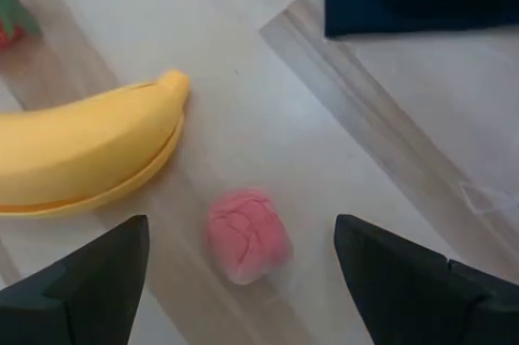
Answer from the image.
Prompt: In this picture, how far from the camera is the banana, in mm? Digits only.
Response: 101

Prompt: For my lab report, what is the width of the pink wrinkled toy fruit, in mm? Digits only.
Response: 26

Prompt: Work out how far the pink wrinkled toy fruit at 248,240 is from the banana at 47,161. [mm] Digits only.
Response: 66

